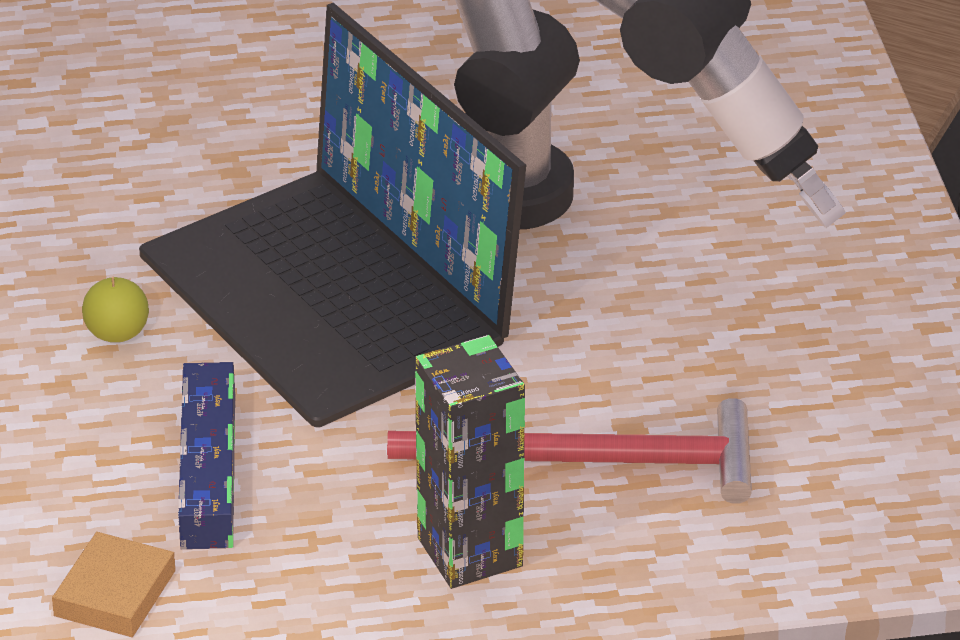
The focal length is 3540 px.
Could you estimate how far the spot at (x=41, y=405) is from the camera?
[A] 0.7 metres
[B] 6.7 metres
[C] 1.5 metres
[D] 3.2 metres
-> D
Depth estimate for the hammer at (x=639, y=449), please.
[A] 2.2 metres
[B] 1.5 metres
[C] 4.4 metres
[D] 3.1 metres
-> D
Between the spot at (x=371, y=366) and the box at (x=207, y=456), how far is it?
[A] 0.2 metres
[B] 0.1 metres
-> A
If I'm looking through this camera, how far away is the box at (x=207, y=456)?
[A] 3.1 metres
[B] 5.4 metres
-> A
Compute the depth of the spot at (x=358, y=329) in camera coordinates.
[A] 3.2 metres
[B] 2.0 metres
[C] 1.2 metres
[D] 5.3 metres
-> A
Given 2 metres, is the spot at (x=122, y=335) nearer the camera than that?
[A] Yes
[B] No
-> B
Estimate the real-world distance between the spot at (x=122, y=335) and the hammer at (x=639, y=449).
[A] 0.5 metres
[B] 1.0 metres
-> A
